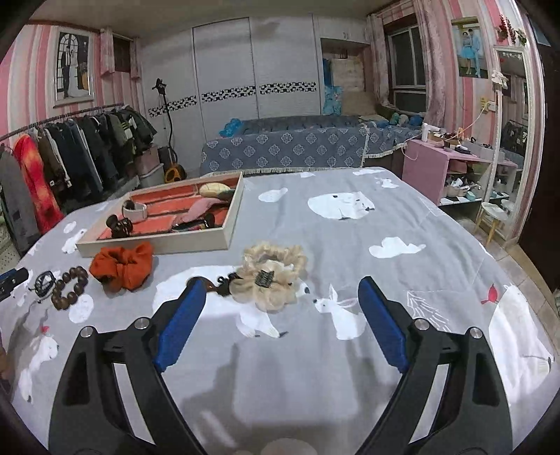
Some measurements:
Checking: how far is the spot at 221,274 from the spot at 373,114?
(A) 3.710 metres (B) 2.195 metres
A
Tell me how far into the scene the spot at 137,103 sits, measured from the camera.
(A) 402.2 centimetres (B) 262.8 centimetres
B
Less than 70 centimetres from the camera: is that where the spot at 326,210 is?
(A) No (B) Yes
B
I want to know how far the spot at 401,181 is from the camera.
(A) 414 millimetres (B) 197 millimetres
A
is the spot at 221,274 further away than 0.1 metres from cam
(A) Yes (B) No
A
